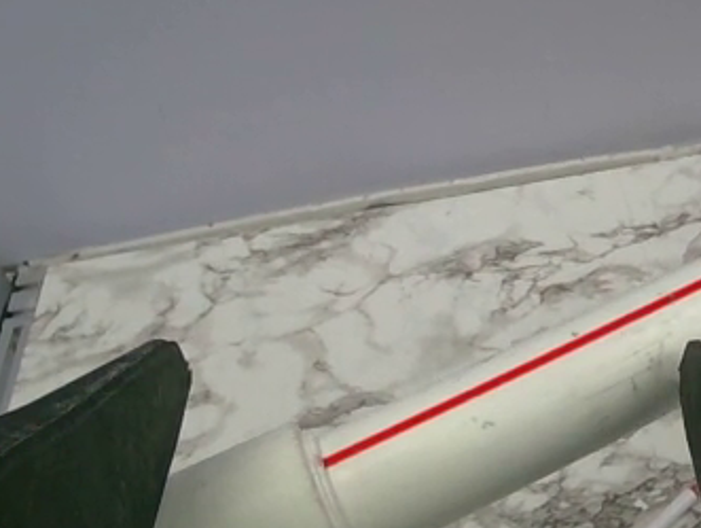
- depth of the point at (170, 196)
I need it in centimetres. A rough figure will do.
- 75 centimetres
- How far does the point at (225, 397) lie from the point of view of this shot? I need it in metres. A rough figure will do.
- 0.64 metres
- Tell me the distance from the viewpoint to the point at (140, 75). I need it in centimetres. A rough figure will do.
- 65 centimetres
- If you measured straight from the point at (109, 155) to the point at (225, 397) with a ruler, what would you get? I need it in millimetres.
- 227 millimetres
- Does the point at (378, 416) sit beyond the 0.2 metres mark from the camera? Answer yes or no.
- No
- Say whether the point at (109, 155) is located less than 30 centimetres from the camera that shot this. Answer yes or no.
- No
